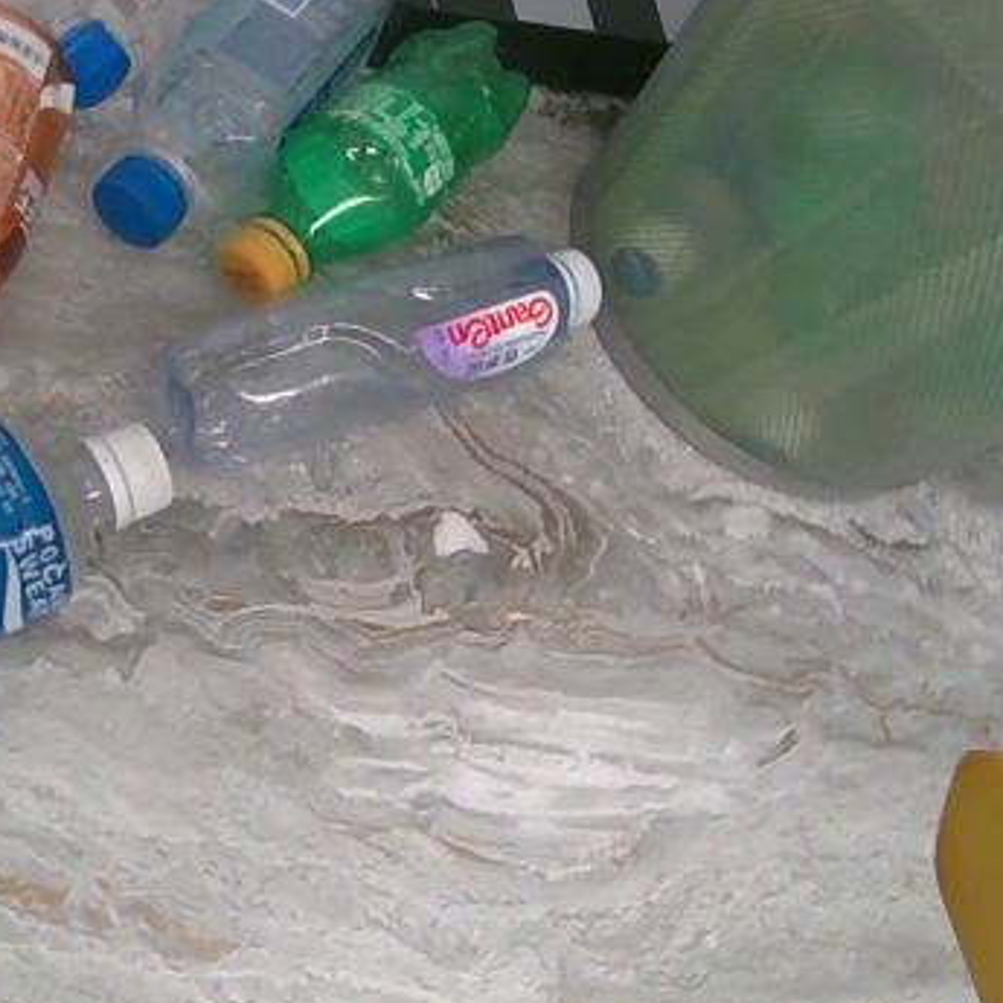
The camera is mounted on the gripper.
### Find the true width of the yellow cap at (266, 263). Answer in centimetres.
3.0cm.

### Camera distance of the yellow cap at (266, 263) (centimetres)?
41.1cm.

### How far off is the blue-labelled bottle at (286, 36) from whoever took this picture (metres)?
0.443m.

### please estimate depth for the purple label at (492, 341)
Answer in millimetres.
419mm.

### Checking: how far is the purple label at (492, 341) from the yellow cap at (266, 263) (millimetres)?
87mm.

